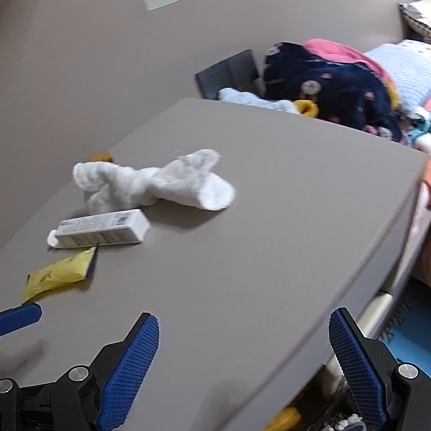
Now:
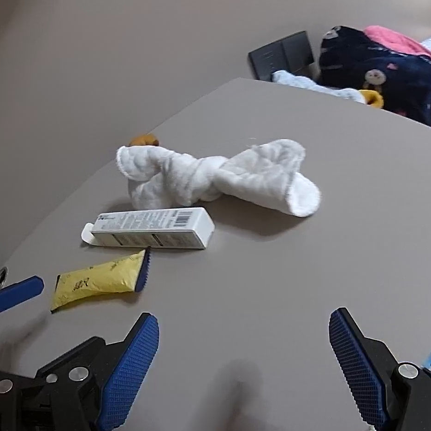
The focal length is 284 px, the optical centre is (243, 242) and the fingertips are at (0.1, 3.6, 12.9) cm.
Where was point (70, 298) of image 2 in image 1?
[37, 291]
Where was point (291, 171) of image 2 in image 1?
[203, 173]
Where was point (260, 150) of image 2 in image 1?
[185, 159]
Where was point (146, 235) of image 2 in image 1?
[96, 234]
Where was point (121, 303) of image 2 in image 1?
[77, 291]
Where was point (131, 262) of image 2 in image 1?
[84, 255]
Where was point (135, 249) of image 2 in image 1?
[89, 247]
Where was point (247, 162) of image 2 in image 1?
[175, 171]
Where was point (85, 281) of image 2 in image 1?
[48, 274]
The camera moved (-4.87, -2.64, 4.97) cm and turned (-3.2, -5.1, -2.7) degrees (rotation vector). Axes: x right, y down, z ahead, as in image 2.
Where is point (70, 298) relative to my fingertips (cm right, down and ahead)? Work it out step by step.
Same point in image 1: (37, 291)
Lens distortion: noticeable, but triangulation still works here
Corrected for the turn = (37, 291) rotated by (3.2, 5.1, 2.7) degrees = (73, 264)
Parallax in y = 264 - 298 = -34 px
Pixels from centre = 264 - 242 = 22 px
Depth = (focal length * move down - pixels from centre * move ahead) / parallax = (284 * (-2.64) - 22 * 4.97) / (-34) = (-749.76 - 109.34) / (-34) = -859.1 / (-34) = 25.3 cm
Right of the camera ≈ -18.1 cm
Down from the camera ≈ 5.9 cm
Offset = (right, down, depth) - fingertips = (-18.1, 5.9, 25.3) - (0.1, 3.6, 12.9) = (-18.2, 2.3, 12.4) cm
Between the fingers? no
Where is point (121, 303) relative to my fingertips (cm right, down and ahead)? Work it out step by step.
Same point in image 1: (77, 291)
Lens distortion: noticeable, but triangulation still works here
Corrected for the turn = (77, 291) rotated by (3.2, 5.1, 2.7) degrees = (109, 266)
Parallax in y = 266 - 303 = -37 px
Pixels from centre = 266 - 242 = 24 px
Depth = (focal length * move down - pixels from centre * move ahead) / parallax = (284 * (-2.64) - 24 * 4.97) / (-37) = (-749.76 - 119.28) / (-37) = -869.04 / (-37) = 23.5 cm
Right of the camera ≈ -11.0 cm
Down from the camera ≈ 5.4 cm
Offset = (right, down, depth) - fingertips = (-11.0, 5.4, 23.5) - (0.1, 3.6, 12.9) = (-11.1, 1.8, 10.6) cm
Between the fingers? no
